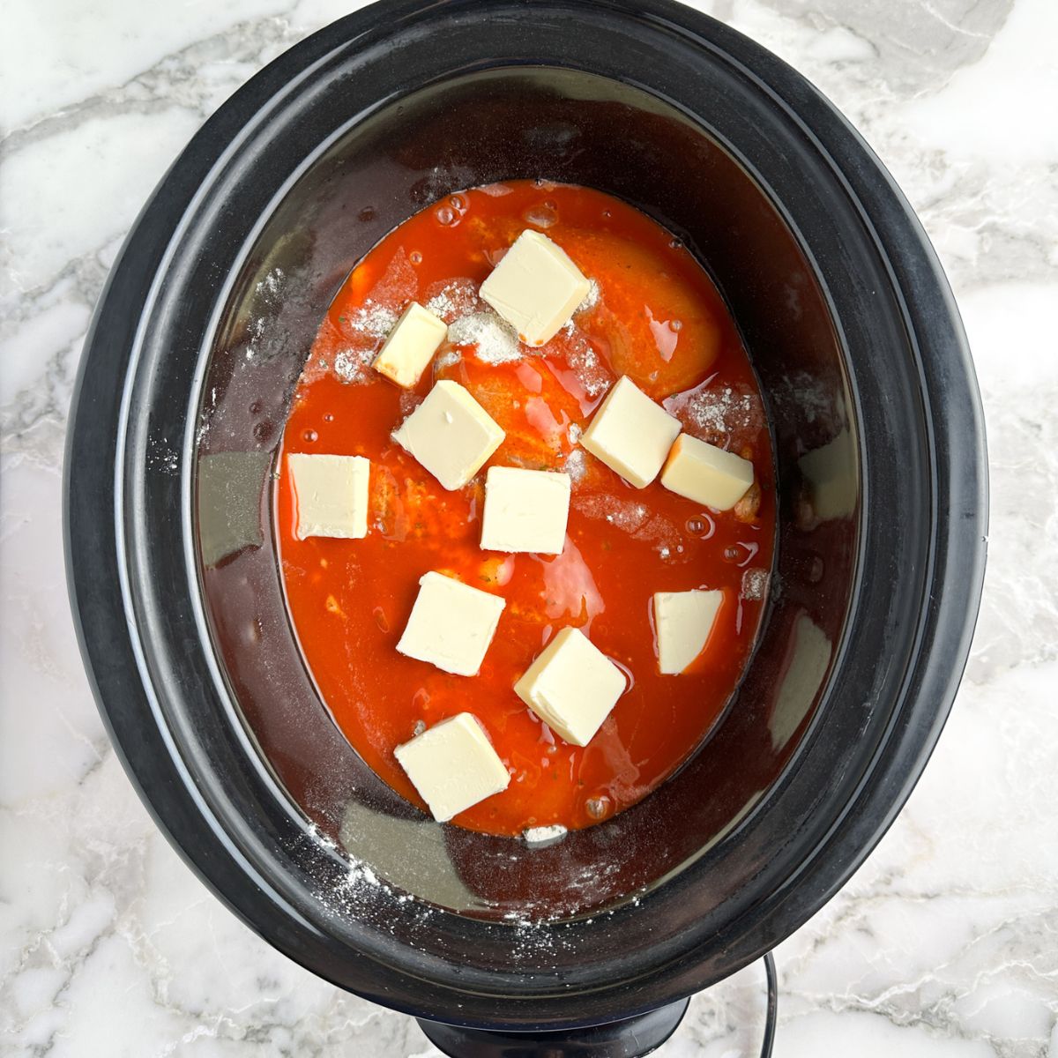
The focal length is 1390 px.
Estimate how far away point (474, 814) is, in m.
0.476
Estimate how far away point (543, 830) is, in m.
0.474
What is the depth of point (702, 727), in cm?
47.5
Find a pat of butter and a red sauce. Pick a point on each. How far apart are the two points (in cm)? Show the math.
Pat of butter: at (571, 687), depth ≈ 45.8 cm
Red sauce: at (604, 509), depth ≈ 47.2 cm
Offset in the image plane ≈ 6.0 cm
Depth offset = 47.2 - 45.8 = 1.4 cm
Total distance = √(offset in the image plane² + depth offset²) = √(6.0² + 1.4²) = 6.2 cm
